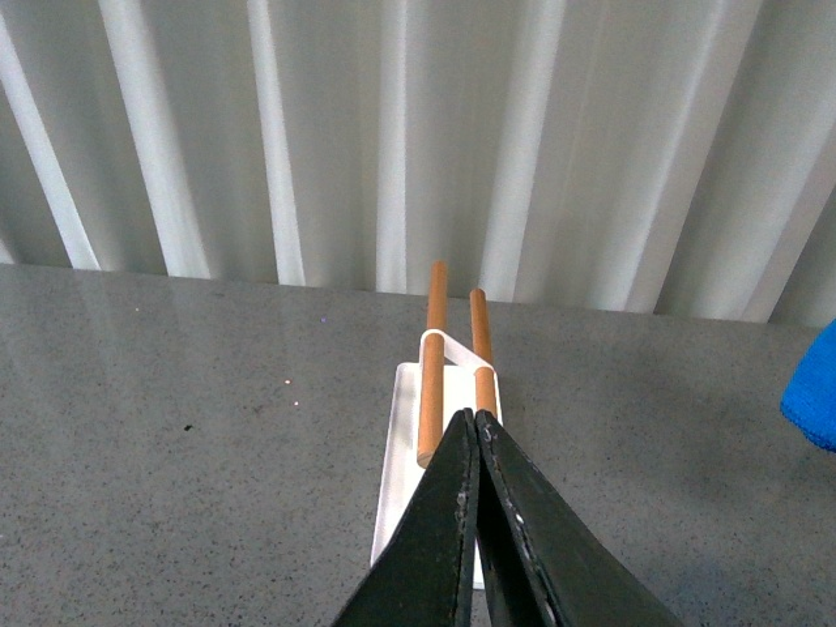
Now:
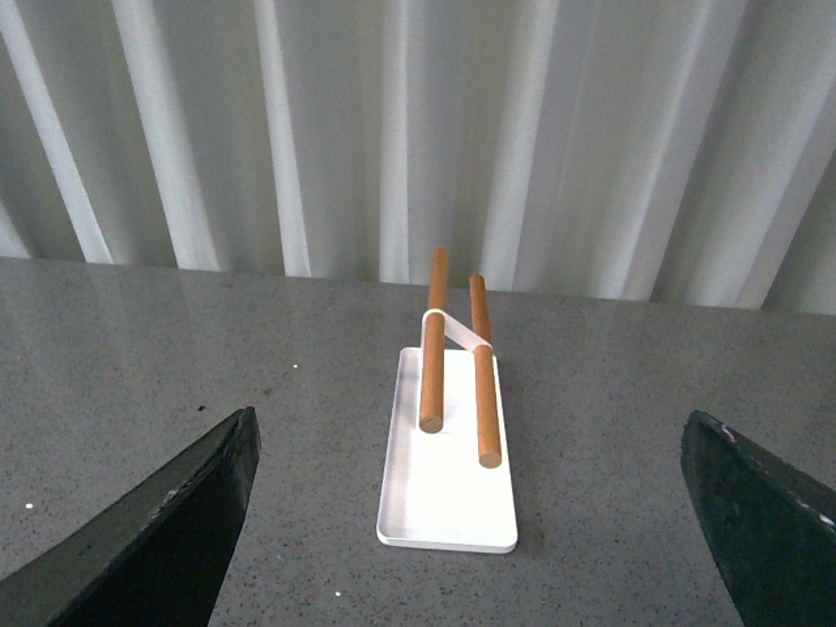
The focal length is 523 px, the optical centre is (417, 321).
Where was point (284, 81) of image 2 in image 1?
[277, 84]
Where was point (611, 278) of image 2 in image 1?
[615, 290]
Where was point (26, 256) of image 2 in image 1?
[10, 262]
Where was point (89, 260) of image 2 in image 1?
[75, 266]
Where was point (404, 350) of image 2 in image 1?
[401, 366]
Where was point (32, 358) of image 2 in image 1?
[11, 372]
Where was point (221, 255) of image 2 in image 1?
[212, 262]
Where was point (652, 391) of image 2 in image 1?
[658, 410]
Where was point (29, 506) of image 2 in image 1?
[1, 536]
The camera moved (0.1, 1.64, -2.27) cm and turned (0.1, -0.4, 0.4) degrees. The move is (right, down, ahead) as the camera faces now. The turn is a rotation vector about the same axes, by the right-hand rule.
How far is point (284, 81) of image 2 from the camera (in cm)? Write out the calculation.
Match in image 1: (277, 84)
Lens distortion: small
With the camera's turn undone = (277, 84) rotated by (-0.1, 0.4, -0.4) degrees = (279, 87)
Disparity in y = 87 - 81 = 6 px, too small to triangulate
Depth ≈ 58.1 cm
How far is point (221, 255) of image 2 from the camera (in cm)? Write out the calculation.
Match in image 1: (212, 262)
Lens distortion: small
With the camera's turn undone = (212, 262) rotated by (-0.1, 0.4, -0.4) degrees = (216, 264)
Disparity in y = 264 - 255 = 9 px, too small to triangulate
Depth ≈ 74.6 cm
